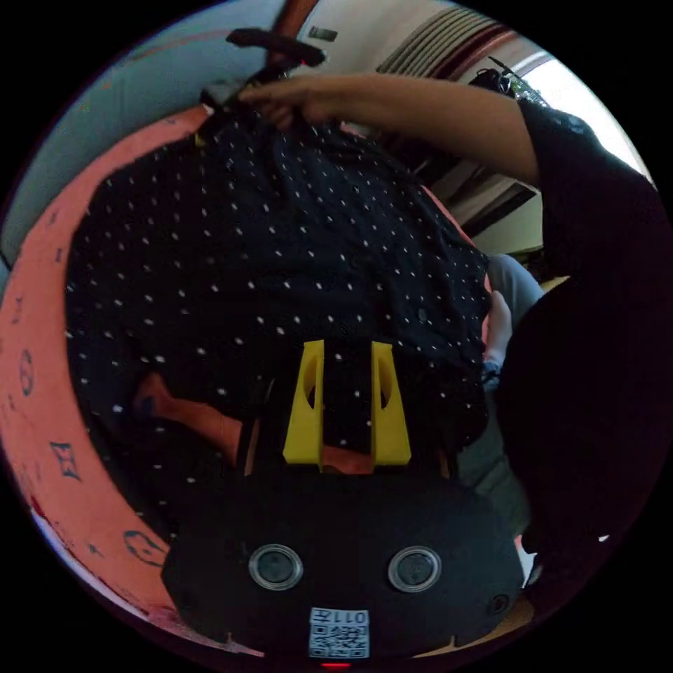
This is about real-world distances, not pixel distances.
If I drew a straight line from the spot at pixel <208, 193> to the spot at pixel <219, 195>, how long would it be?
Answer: 1.4 cm or so.
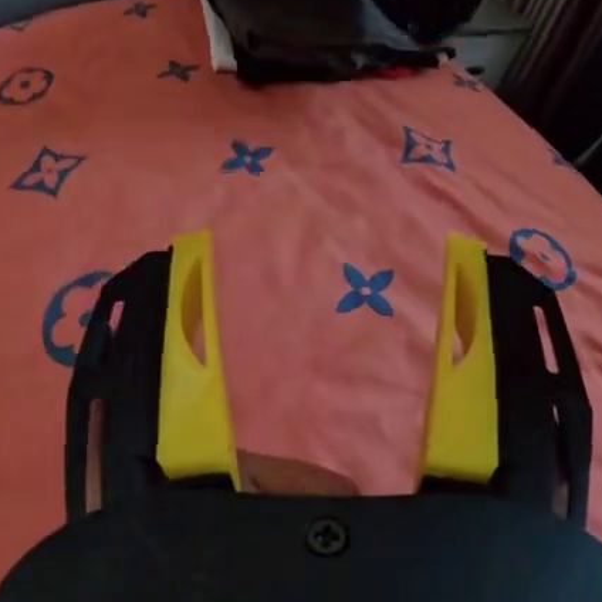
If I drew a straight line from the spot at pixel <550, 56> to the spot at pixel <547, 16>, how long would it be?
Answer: 16.6 cm or so.
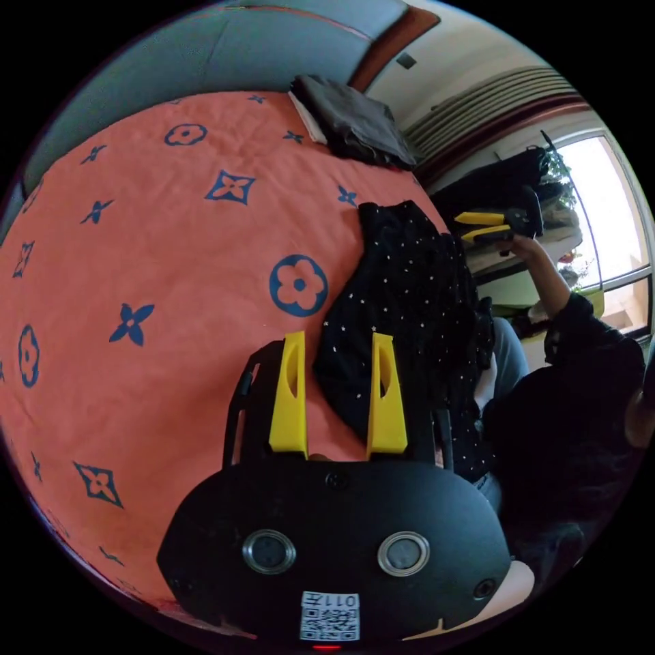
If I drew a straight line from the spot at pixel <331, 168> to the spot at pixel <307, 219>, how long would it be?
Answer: 18.0 cm or so.
